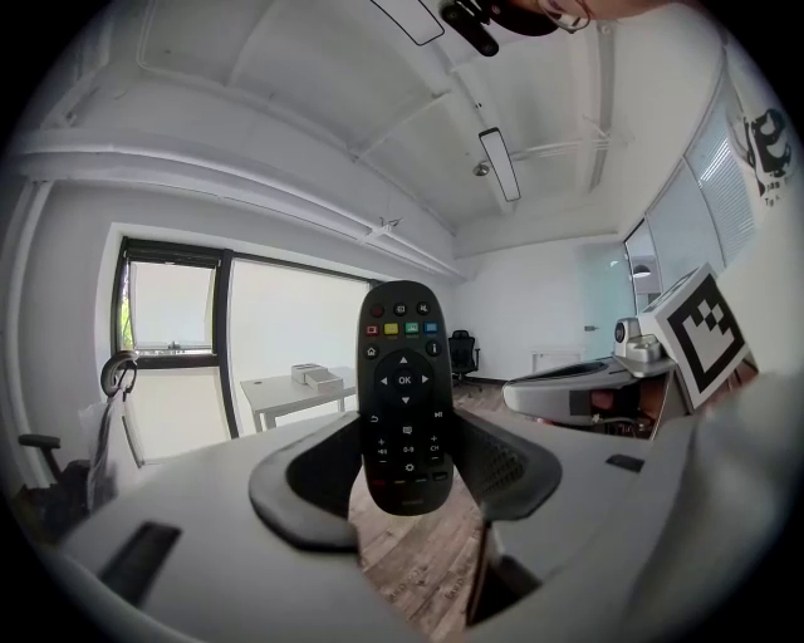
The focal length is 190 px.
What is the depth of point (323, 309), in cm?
196.6
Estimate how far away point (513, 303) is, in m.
3.012
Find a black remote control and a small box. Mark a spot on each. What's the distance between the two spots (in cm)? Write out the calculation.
Black remote control: pixel (403, 349), depth ≈ 9.4 cm
Small box: pixel (297, 372), depth ≈ 117.8 cm
Gap in the image plane ≈ 80.5 cm
Depth gap = 117.8 - 9.4 = 108.4 cm
Total distance = sqrt(gap in the image plane^2 + depth gap^2) = sqrt(80.5^2 + 108.4^2) = 135.0 cm
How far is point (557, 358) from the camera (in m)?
2.497
